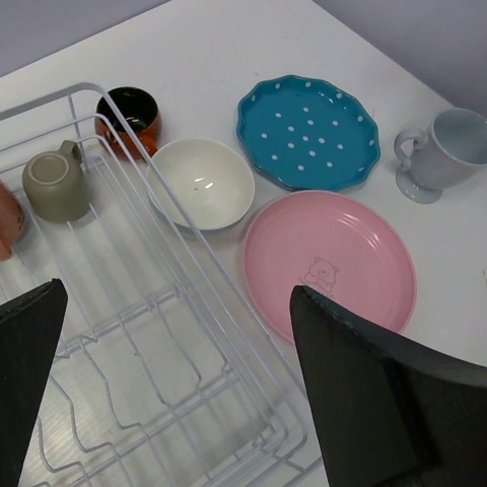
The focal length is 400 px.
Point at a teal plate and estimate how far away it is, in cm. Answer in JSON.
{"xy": [307, 134], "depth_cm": 54.0}
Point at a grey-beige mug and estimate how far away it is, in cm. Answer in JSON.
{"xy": [461, 144], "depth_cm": 48.8}
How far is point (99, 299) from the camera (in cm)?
42.6
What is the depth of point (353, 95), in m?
0.593
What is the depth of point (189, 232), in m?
0.425
